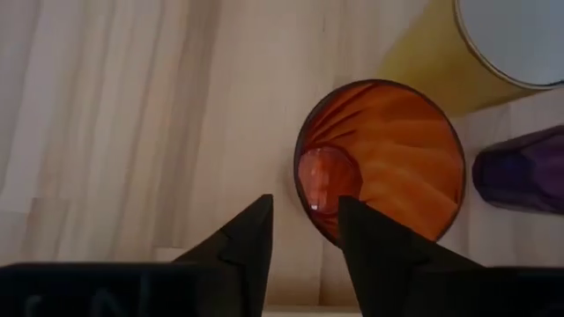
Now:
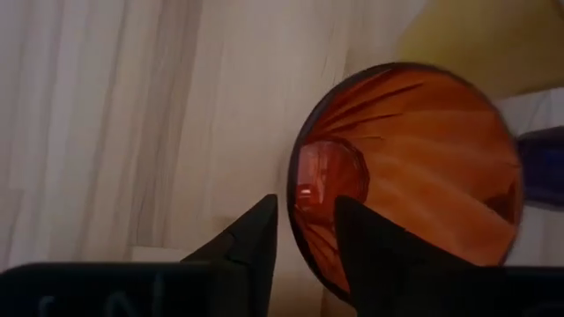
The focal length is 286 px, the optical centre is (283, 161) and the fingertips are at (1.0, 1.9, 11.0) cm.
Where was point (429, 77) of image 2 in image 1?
[395, 91]
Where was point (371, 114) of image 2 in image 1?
[354, 123]
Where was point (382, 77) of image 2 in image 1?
[360, 93]
